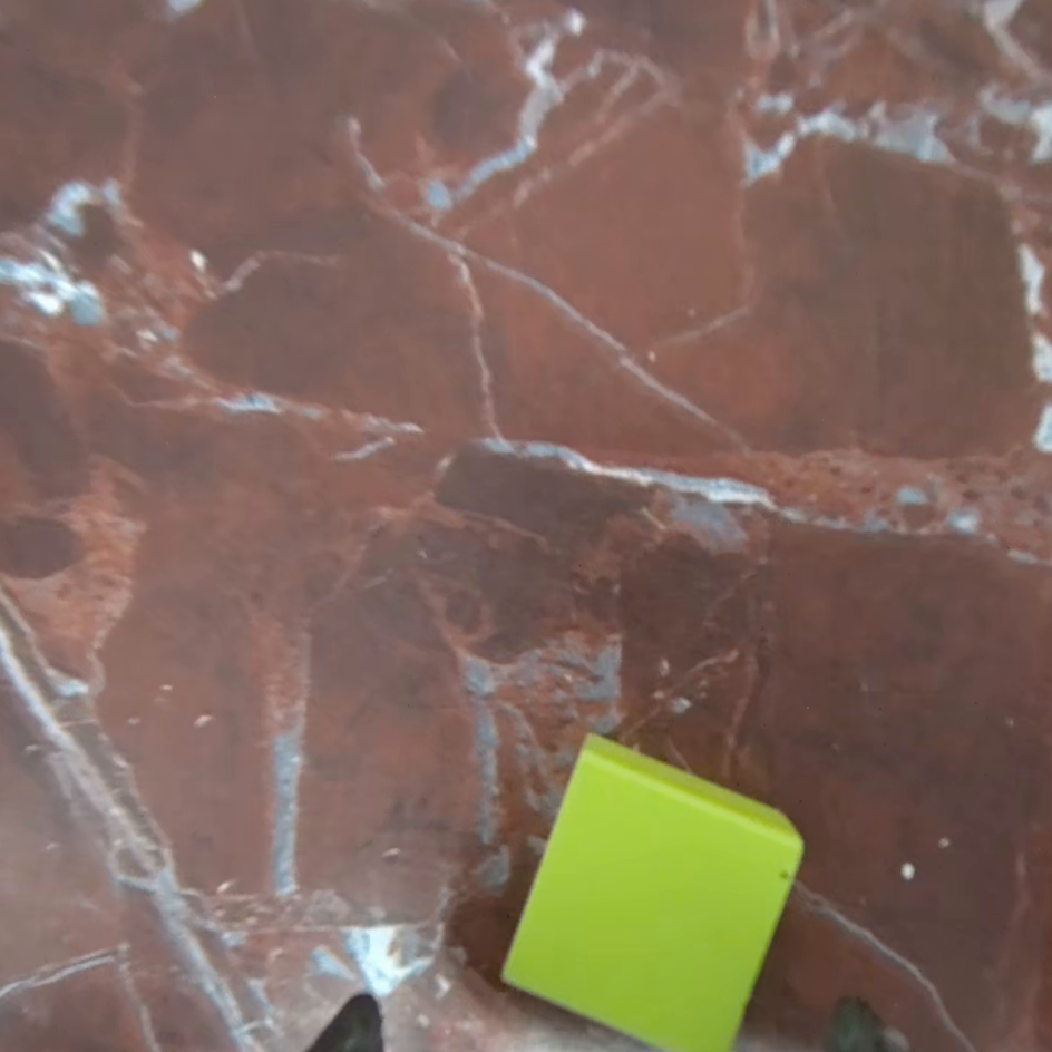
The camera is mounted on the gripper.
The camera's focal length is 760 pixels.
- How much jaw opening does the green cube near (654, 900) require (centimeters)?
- 3.1 cm wide.
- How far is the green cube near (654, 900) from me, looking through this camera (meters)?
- Depth: 0.097 m.
